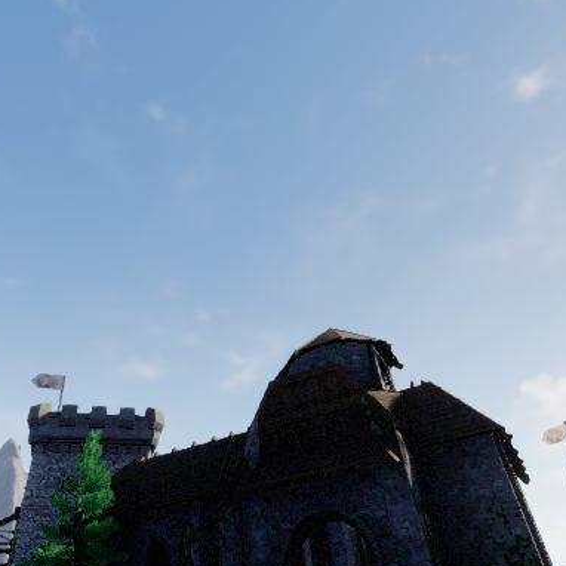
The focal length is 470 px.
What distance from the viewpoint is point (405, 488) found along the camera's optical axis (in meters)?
16.5

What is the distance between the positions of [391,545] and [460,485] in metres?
4.22

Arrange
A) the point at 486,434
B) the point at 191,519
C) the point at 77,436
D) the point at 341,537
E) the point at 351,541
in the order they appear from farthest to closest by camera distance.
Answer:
1. the point at 77,436
2. the point at 351,541
3. the point at 341,537
4. the point at 191,519
5. the point at 486,434

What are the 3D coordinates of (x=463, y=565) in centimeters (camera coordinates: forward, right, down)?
(1737, 602, 973)

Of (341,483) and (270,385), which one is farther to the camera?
(270,385)

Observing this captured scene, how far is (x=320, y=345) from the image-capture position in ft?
79.8

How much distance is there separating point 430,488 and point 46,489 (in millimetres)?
32978

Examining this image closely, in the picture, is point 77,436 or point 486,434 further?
point 77,436

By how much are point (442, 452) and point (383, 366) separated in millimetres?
6971

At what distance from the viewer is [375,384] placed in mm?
23280

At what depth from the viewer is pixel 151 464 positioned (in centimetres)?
2647

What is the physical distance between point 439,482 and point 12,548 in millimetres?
33774

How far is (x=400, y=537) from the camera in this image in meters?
15.8

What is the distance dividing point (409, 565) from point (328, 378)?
673 cm

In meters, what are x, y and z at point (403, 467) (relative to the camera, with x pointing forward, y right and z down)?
(16.80, 3.96, 6.32)

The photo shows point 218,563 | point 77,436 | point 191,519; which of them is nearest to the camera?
point 218,563

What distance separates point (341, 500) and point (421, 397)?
668 centimetres

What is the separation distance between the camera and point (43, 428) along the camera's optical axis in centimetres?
4045

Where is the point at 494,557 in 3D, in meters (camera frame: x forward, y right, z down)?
(17.14, 6.95, 9.30)

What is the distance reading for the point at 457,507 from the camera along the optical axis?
18.3m

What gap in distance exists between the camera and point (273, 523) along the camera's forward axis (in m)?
17.7

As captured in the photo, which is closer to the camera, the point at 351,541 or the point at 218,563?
the point at 218,563

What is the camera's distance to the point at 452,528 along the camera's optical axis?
18038mm
